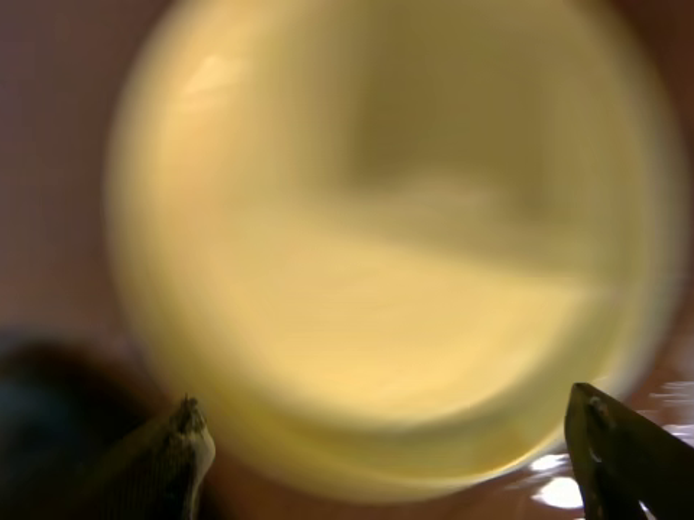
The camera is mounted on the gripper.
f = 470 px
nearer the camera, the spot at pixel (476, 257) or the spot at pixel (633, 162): the spot at pixel (633, 162)
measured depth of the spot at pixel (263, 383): 9 in
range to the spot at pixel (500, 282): 6 in
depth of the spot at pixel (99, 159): 10 in
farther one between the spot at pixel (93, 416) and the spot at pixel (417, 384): the spot at pixel (93, 416)
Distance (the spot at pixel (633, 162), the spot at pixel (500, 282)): 2 in
